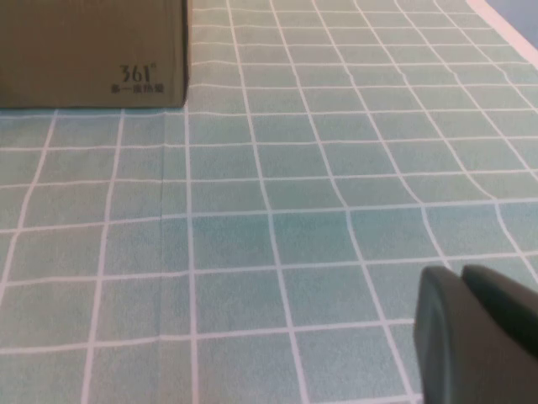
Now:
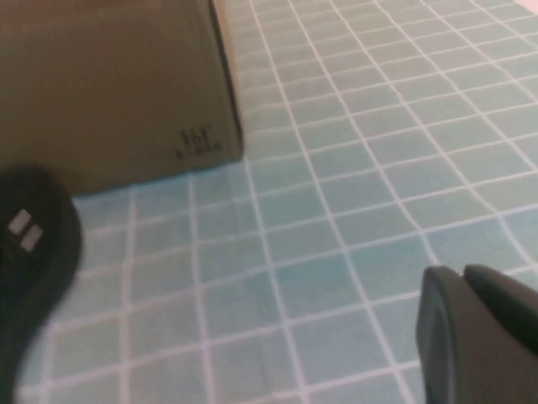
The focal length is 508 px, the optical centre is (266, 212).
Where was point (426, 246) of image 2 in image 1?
[349, 222]
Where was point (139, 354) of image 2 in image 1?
[25, 279]
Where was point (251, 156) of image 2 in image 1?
[192, 107]
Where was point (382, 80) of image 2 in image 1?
[339, 61]
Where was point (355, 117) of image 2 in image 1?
[305, 90]
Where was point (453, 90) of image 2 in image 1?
[404, 86]
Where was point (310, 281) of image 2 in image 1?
[227, 235]
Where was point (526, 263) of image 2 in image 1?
[440, 253]
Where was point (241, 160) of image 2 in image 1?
[181, 109]
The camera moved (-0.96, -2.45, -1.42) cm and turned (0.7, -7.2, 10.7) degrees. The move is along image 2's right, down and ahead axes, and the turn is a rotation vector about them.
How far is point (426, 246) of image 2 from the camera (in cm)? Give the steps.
Match in image 1: (349, 222)
Lens distortion: small
Corrected for the turn = (349, 222) rotated by (-0.7, 7.2, -10.7) degrees = (417, 206)
Shift in y = 206 − 246 = -40 px
Pixels from centre = 206 − 212 = -6 px
Depth = (focal length × move down − pixels from centre × move ahead) ÷ shift = (508 × (-2.45) − (-6) × (-1.42)) ÷ (-40) = (-1244.6 − 8.52) ÷ (-40) = -1253.12 ÷ (-40) = 31.3 cm
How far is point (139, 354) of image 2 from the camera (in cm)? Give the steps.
Match in image 1: (25, 279)
Lens distortion: small
Corrected for the turn = (25, 279) rotated by (-0.7, 7.2, -10.7) degrees = (115, 318)
Shift in y = 318 − 354 = -36 px
Pixels from centre = 318 − 212 = 106 px
Depth = (focal length × move down − pixels from centre × move ahead) ÷ shift = (508 × (-2.45) − 106 × (-1.42)) ÷ (-36) = (-1244.6 − (-150.52)) ÷ (-36) = -1094.08 ÷ (-36) = 30.4 cm
